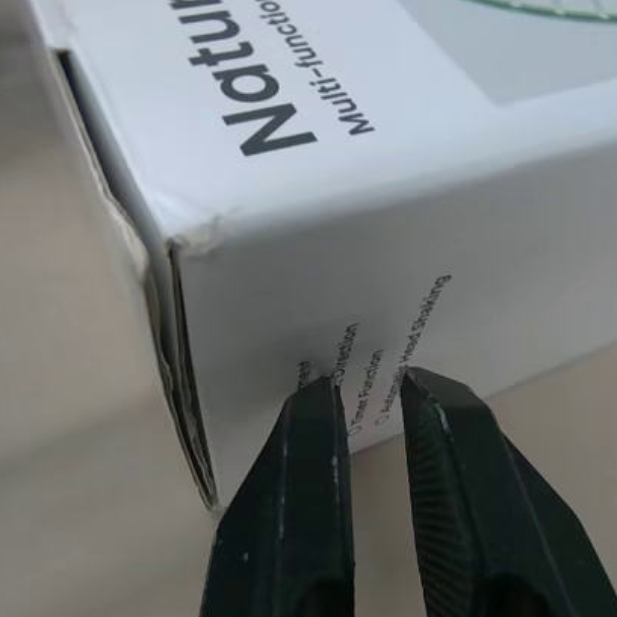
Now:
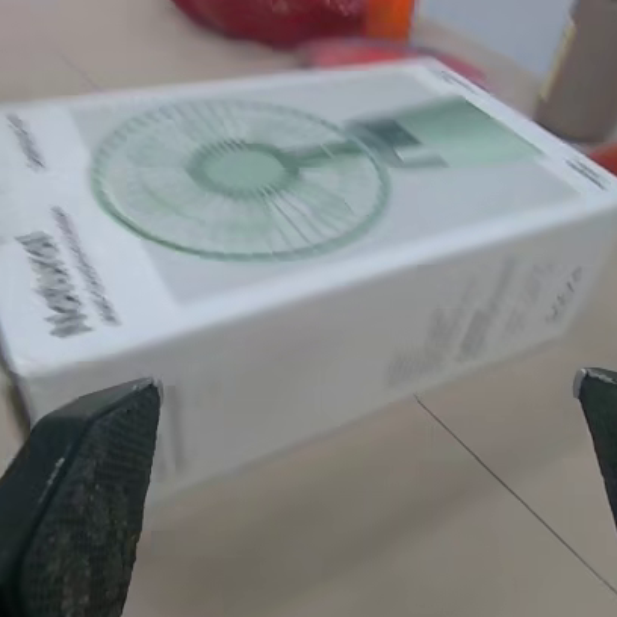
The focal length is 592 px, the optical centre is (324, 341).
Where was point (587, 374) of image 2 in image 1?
on the gripper
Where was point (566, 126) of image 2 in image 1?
out of view
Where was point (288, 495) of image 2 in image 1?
hidden
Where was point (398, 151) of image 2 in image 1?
out of view
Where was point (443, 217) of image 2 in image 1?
out of view
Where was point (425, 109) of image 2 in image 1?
out of view
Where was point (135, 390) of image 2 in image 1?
on the gripper
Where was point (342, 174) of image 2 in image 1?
out of view
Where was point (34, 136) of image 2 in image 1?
out of view
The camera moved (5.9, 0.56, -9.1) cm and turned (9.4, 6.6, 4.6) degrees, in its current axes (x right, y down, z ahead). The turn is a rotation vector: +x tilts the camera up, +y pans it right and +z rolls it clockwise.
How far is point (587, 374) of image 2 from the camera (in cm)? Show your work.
In image 1: it moves with the camera, so can't triangulate
Depth ≈ 9.9 cm
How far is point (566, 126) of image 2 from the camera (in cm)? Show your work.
In image 1: out of view, so can't triangulate
Depth ≈ 48.6 cm
